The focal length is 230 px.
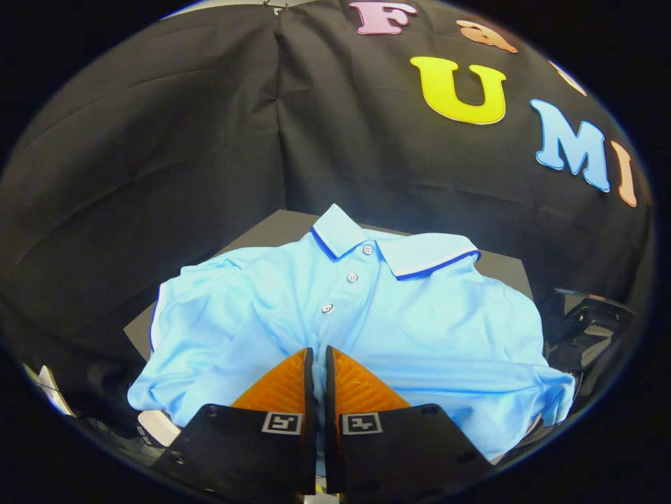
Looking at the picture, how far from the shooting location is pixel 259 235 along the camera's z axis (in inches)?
13.39

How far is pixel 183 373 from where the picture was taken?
11.4cm

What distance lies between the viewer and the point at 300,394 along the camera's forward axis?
0.084 meters

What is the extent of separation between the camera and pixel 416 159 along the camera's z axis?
0.685 metres

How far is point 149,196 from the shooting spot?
1.549 feet

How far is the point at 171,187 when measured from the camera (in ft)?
1.692

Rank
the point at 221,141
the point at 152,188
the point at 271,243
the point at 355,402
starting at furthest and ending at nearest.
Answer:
1. the point at 221,141
2. the point at 152,188
3. the point at 271,243
4. the point at 355,402

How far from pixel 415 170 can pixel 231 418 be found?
0.824 m

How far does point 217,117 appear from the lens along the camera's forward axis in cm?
51.3

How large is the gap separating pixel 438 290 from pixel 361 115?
0.727 m

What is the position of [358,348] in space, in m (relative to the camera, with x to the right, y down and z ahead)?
(0.017, 0.078, 0.147)

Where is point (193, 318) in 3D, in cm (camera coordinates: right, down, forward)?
(-12.0, 6.3, 15.9)

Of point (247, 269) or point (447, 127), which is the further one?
point (447, 127)

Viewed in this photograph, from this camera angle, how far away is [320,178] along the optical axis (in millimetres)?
806

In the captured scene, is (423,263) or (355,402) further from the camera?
(423,263)

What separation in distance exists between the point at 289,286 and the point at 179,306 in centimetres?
10.7

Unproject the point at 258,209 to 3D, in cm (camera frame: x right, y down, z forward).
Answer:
(-27.0, -17.5, 77.1)

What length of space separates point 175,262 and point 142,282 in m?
0.147

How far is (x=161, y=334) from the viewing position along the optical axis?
141 mm

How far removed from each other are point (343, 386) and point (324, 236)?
18.7 centimetres

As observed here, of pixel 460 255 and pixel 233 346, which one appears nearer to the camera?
pixel 233 346

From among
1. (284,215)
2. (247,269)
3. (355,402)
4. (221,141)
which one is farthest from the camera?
(221,141)

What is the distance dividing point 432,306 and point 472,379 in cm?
8.2
